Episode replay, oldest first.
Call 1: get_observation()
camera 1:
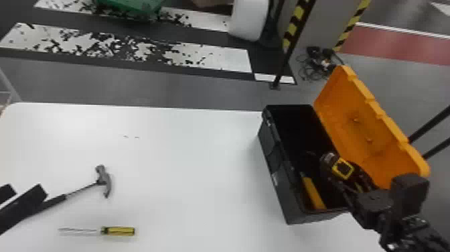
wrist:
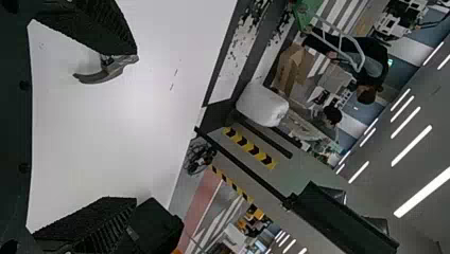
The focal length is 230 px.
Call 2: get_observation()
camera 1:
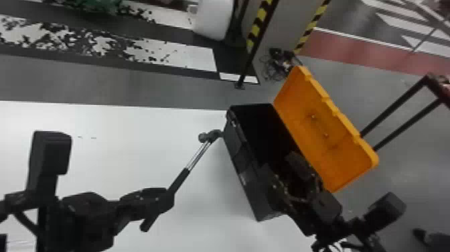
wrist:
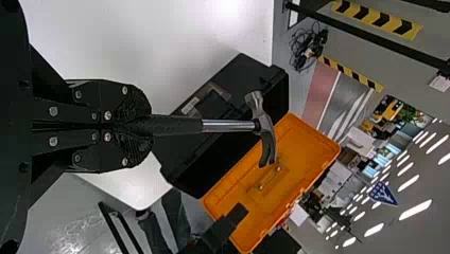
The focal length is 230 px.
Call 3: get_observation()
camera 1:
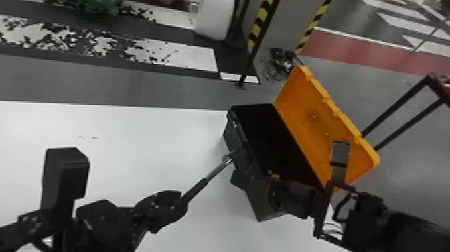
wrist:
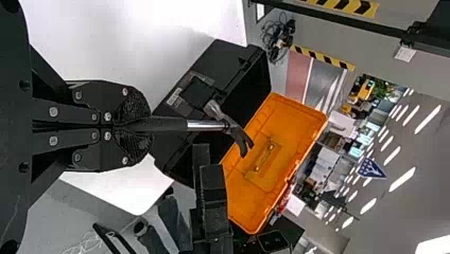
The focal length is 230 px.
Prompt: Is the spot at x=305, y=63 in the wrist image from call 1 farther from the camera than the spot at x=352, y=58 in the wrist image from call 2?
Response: Yes

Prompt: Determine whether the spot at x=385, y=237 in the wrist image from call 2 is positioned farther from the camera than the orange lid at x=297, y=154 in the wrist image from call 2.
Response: Yes

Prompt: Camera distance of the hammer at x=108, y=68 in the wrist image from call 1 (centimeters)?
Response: 35 cm

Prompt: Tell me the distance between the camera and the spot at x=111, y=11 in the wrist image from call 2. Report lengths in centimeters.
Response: 34 cm

